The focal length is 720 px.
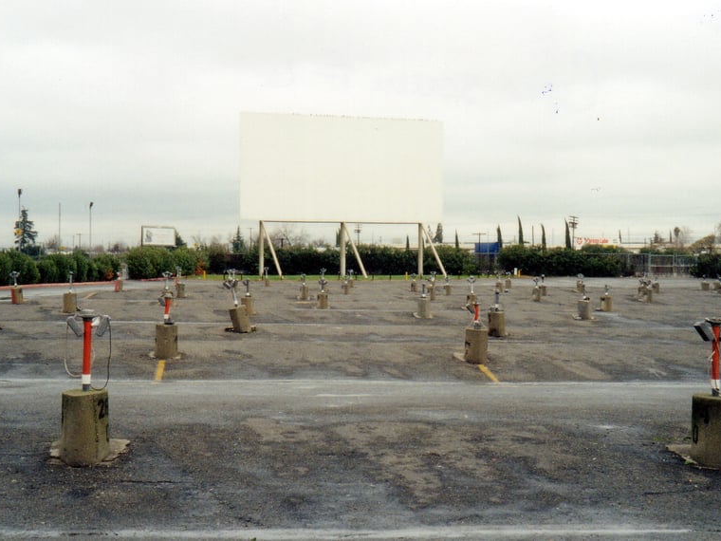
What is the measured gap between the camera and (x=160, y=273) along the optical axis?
186 ft

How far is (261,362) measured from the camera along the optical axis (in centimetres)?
1611

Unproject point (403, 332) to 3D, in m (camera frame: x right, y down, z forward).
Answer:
(1.29, 1.86, 21.43)

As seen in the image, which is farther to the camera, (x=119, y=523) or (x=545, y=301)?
(x=545, y=301)

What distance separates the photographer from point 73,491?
6.52 m

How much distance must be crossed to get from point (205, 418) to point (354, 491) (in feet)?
11.6

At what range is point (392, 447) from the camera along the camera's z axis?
27.1 feet

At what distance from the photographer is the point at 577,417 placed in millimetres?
10142

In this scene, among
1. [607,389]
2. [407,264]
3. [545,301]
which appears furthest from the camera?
[407,264]

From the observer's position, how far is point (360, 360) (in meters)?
16.7

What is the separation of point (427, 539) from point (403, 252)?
68.5 metres

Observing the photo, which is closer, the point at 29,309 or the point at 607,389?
the point at 607,389

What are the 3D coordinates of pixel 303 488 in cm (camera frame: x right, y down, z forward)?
(-55, 207, 679)

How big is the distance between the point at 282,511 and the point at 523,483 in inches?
95.7

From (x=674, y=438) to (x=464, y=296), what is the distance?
28.8m

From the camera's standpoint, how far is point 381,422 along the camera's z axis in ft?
31.4

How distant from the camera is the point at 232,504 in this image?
6.32 meters

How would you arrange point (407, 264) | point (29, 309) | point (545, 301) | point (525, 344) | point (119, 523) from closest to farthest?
point (119, 523), point (525, 344), point (29, 309), point (545, 301), point (407, 264)

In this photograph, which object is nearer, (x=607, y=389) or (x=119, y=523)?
(x=119, y=523)

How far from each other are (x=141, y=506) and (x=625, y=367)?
43.3 ft

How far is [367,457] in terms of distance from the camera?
309 inches

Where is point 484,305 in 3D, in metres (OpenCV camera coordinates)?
(5.61, 1.57, 32.48)

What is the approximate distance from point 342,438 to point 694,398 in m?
4.02
